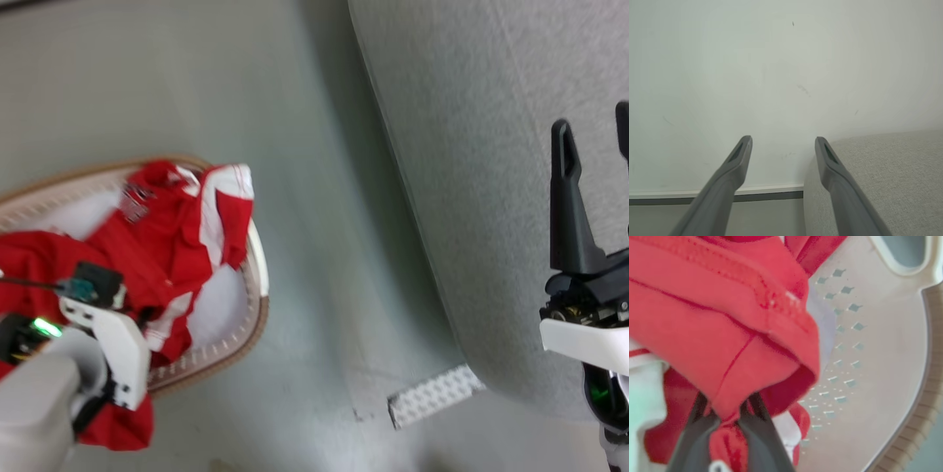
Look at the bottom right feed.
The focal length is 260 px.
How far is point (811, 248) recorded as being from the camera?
0.167 meters

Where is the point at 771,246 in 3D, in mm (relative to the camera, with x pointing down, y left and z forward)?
(-57, 8, 142)

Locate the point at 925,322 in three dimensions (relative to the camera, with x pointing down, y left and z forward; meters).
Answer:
(-0.016, -0.071, 0.156)

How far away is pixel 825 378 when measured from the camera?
7.99 inches

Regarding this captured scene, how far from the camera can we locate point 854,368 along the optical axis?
7.36 inches

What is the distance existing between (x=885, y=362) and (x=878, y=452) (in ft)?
0.176

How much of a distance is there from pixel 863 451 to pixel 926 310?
0.081 meters

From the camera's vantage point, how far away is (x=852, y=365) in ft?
0.620

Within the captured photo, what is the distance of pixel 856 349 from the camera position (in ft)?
0.615

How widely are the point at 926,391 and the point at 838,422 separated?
0.050 meters

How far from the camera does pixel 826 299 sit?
0.195m

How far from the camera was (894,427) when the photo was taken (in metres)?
0.152

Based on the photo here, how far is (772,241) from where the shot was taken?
144 mm

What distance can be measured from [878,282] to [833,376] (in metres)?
0.067

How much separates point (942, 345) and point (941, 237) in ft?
0.169

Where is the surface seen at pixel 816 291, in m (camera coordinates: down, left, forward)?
(-0.044, -0.021, 0.196)

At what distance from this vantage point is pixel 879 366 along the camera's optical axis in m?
0.174
